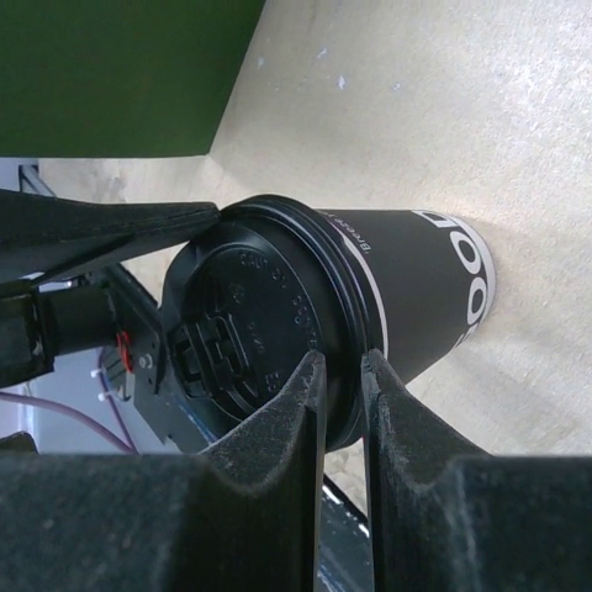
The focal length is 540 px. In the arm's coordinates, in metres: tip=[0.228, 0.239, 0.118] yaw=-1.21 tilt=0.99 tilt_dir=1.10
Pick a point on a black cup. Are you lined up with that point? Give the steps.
Black cup: at (342, 283)
Going straight down, the gripper lands at: (417, 336)
Error right in the image ≈ -0.006 m
Error up in the image ≈ 0.020 m
Image right, in the arm's axes = (cos(yaw), sin(yaw)) = (cos(-1.21), sin(-1.21)) = (0.353, -0.936)
Image up, in the arm's axes = (-sin(yaw), cos(yaw)) = (0.936, 0.353)
Move = error right × image right + error up × image up = -0.006 × (0.353, -0.936) + 0.020 × (0.936, 0.353) = (0.017, 0.013) m
Goal = tip + move = (0.228, 0.239) + (0.017, 0.013) = (0.245, 0.252) m
Distance to move = √(0.017² + 0.013²) = 0.021 m
Lined up (within 0.02 m)? 0.021 ≥ 0.02, so no
